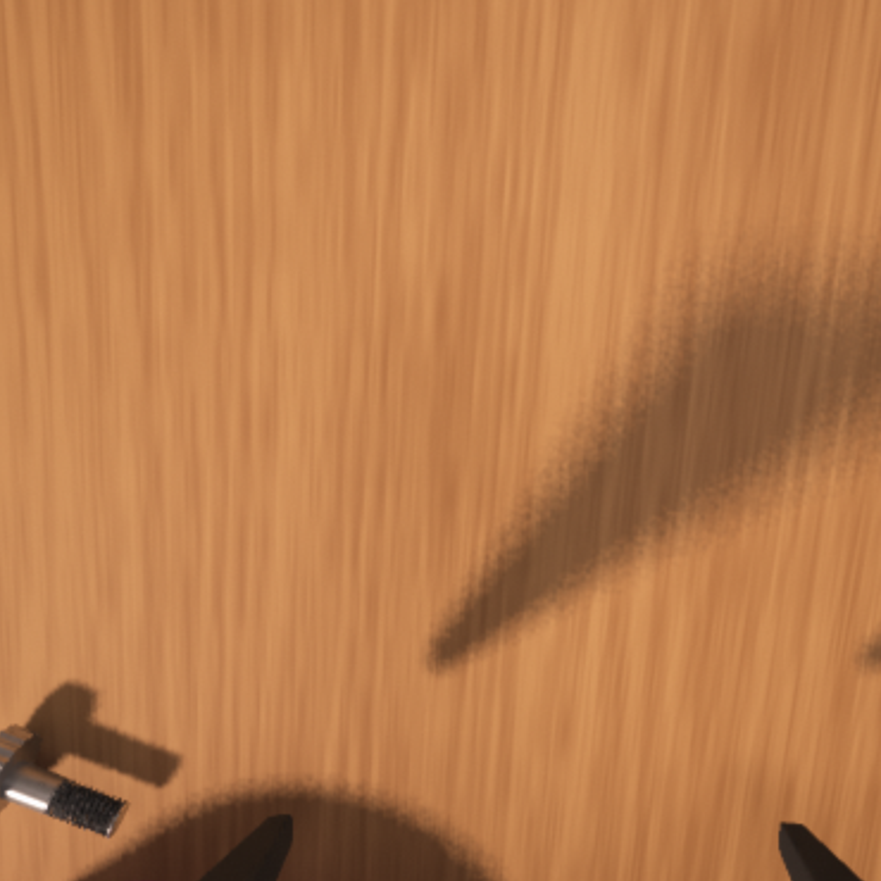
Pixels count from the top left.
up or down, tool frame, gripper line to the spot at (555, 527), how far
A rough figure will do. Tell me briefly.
47 millimeters up relative to the gripper axis.

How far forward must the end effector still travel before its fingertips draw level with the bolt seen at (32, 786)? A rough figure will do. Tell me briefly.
19 millimeters more.

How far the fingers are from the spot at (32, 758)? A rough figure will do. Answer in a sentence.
It measures 113 millimeters.

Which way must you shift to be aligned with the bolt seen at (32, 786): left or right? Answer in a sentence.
I'd say left.

